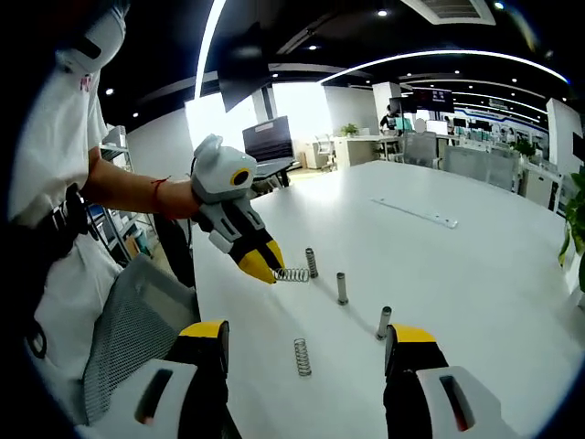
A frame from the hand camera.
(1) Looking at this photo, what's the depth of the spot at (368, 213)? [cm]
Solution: Close to 52 cm.
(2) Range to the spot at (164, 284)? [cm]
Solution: I'd say 30 cm.
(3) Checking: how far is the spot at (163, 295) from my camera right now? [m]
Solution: Depth: 0.29 m.
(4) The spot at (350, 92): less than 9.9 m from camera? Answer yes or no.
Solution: yes
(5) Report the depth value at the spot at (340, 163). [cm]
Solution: The camera is 388 cm from the spot at (340, 163).
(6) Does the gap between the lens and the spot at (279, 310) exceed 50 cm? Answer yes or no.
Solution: no
